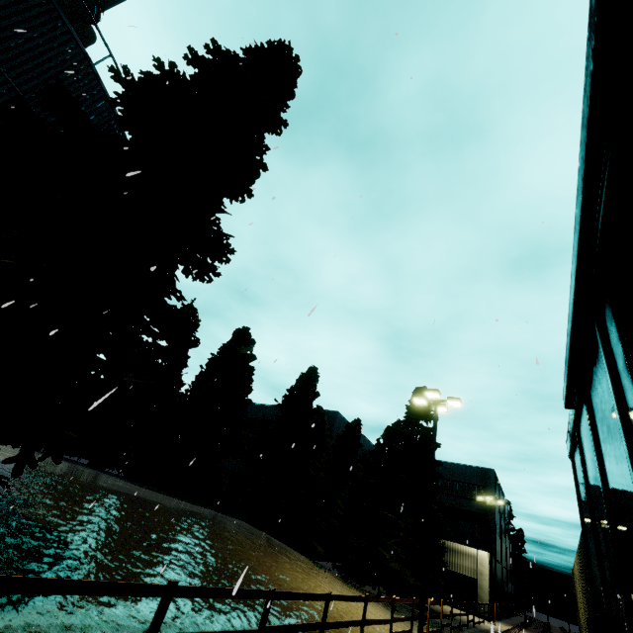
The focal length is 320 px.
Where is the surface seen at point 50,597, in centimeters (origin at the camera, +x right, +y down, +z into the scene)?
(-414, 439, 494)

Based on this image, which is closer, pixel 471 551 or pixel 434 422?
pixel 434 422

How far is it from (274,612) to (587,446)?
898 centimetres

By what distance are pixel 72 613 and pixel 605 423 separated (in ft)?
24.5

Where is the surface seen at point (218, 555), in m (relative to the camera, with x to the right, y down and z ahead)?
(-3.48, 8.45, 11.20)

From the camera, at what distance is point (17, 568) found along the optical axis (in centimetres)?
532

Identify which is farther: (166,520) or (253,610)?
(166,520)

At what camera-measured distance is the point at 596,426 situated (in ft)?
10.5

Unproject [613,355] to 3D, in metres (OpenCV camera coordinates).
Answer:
(2.22, 0.29, 2.36)

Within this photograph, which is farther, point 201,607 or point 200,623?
point 201,607

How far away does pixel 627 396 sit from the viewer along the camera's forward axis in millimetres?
2123

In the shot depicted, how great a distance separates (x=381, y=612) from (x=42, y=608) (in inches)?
626

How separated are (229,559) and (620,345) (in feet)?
44.7

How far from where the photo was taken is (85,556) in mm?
6766

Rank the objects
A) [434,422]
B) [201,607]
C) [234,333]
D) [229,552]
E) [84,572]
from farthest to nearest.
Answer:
[234,333] → [434,422] → [229,552] → [201,607] → [84,572]

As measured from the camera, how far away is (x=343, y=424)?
4203 centimetres

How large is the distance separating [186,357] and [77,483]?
21.8 m

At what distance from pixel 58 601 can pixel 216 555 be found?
288 inches

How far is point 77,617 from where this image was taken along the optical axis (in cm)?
475

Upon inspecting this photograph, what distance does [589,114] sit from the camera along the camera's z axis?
5.47 feet

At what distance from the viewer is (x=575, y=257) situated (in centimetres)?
243

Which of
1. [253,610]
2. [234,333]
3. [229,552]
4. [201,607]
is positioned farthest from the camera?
[234,333]

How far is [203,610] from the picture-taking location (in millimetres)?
6758
